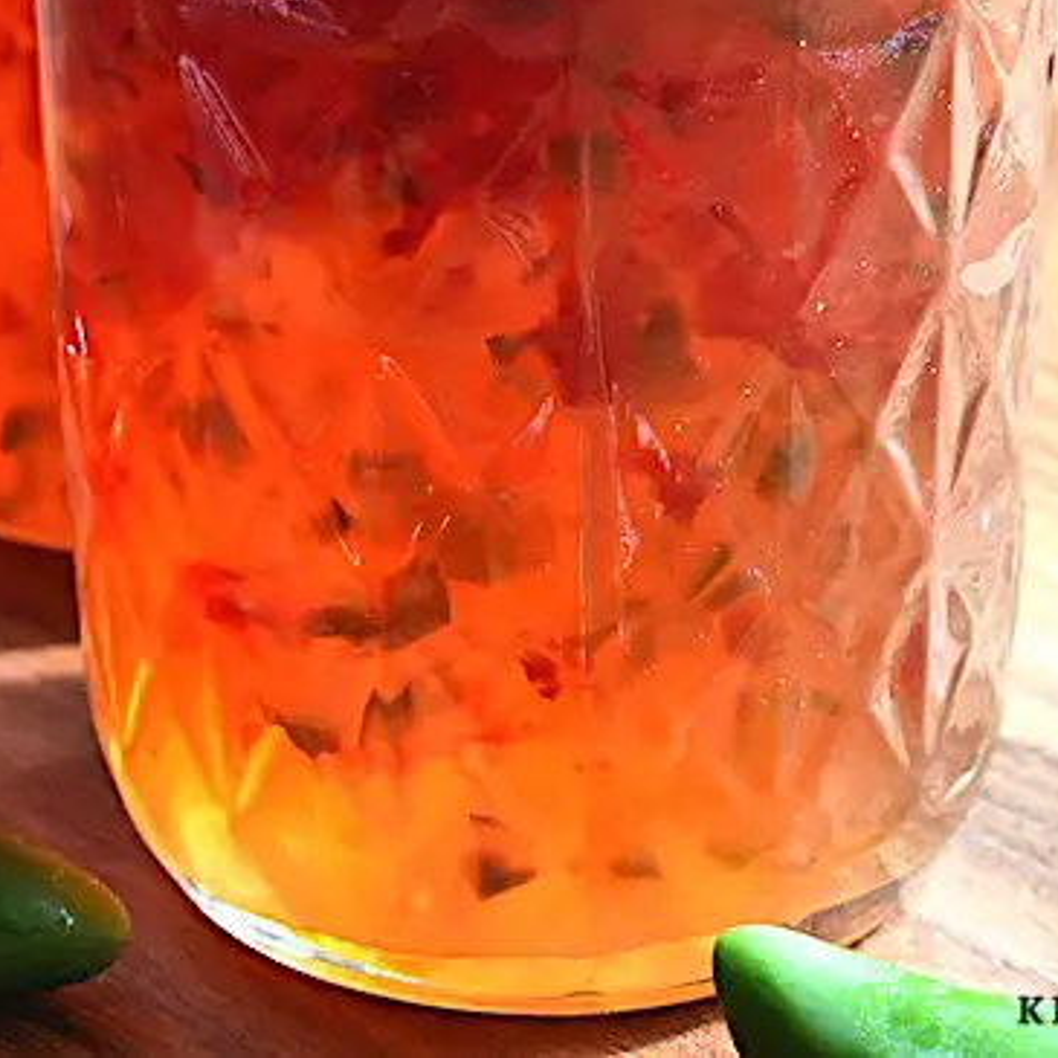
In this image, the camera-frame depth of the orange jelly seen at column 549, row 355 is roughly 28.4cm.
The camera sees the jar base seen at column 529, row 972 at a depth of 29.8cm.
